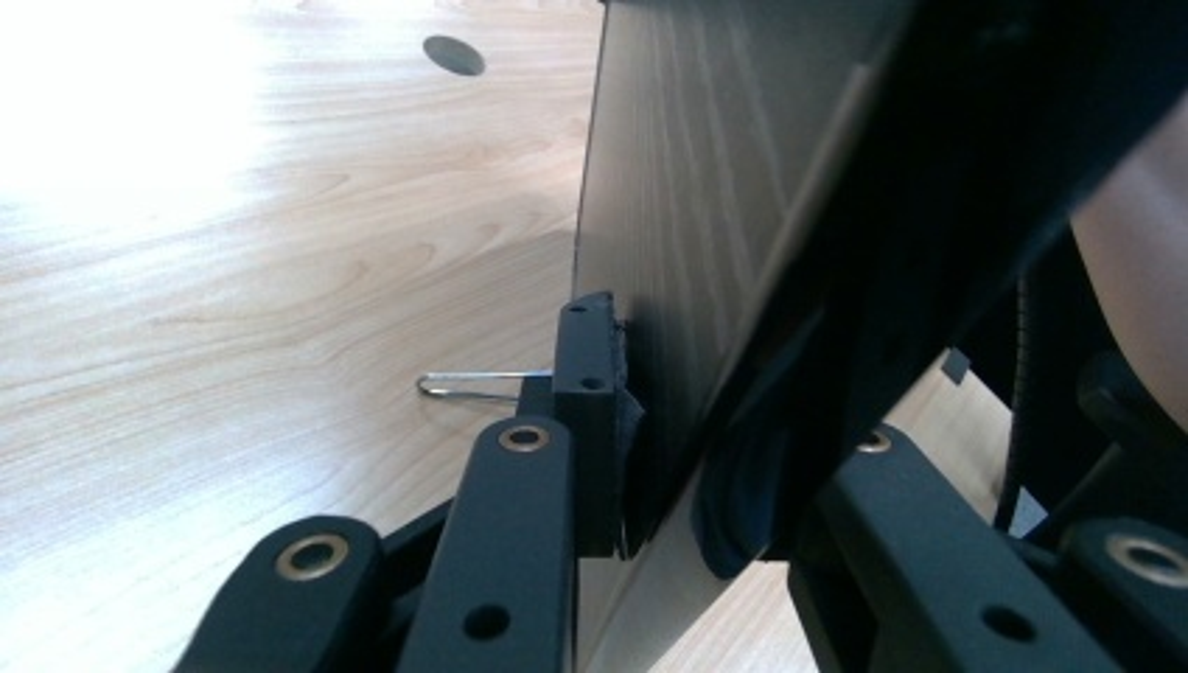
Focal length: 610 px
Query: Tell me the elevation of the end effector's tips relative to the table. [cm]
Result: 17.7 centimetres
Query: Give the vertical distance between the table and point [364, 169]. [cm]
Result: 0.0 centimetres
